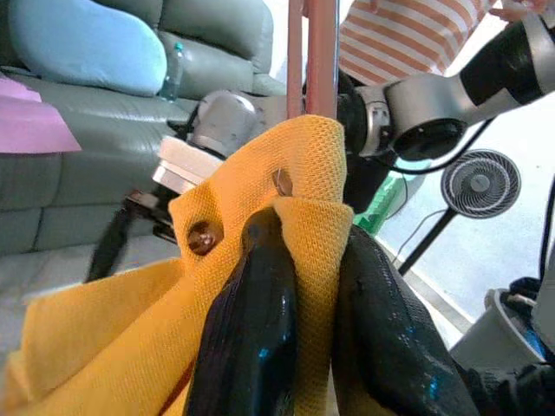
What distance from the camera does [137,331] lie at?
3.92 inches

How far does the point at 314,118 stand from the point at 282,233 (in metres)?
0.03

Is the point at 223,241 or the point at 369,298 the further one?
the point at 223,241

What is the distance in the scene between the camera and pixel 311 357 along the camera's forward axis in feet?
0.23

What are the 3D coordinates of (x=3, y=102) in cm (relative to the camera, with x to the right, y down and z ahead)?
(-65.9, -25.5, 82.8)

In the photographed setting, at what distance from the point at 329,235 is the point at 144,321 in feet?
0.21

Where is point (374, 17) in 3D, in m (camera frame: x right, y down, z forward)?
(0.256, -0.523, 0.944)

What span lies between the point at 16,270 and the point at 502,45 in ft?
3.63

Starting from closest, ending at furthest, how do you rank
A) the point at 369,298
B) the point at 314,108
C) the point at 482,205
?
the point at 369,298 < the point at 314,108 < the point at 482,205

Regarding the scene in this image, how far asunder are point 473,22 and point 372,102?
0.81 meters

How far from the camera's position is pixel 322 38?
3.55 inches

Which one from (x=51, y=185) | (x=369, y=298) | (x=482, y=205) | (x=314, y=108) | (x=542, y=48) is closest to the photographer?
(x=369, y=298)

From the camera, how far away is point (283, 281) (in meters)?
0.06

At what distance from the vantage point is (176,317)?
0.10 metres

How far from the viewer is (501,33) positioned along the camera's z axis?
0.978 feet

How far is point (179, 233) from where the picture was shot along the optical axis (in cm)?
12.3

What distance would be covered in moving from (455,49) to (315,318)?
3.590ft

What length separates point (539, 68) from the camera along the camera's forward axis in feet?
0.90

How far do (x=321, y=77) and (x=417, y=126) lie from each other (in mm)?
272

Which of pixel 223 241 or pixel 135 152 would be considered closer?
pixel 223 241

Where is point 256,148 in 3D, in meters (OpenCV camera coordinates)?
(-0.007, -0.018, 0.104)

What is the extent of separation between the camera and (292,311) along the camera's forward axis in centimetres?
6.0
